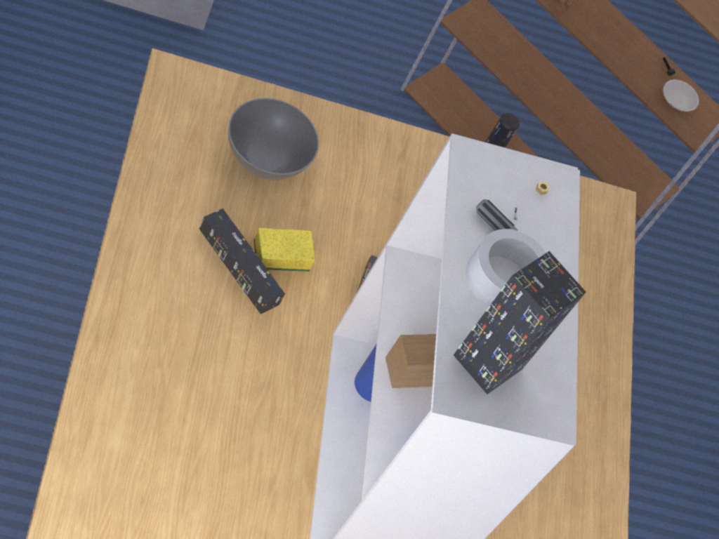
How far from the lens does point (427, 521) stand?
2.33 meters

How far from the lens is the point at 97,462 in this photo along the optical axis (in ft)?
8.33

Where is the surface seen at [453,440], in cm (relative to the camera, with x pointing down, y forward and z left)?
(22.6, 211.7, -12.5)

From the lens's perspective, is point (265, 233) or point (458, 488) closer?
point (458, 488)

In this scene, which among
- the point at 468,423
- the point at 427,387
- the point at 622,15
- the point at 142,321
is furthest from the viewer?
the point at 622,15

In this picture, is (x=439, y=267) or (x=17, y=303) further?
(x=17, y=303)

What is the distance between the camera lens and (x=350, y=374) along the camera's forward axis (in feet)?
9.06

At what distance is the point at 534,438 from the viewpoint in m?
2.09

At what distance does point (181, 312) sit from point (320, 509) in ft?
1.36

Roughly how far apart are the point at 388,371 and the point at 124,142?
5.275ft

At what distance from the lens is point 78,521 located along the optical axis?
2.48 metres

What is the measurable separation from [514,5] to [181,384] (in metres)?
2.19

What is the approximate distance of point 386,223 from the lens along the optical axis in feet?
9.72

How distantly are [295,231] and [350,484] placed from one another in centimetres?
47.5

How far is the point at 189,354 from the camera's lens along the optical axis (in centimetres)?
269.3

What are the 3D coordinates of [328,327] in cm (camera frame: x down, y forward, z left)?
(10.1, 280.5, 5.3)

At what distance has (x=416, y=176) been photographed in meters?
3.04

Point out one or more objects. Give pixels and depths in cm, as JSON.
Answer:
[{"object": "box", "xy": [519, 321], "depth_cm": 198.1}]
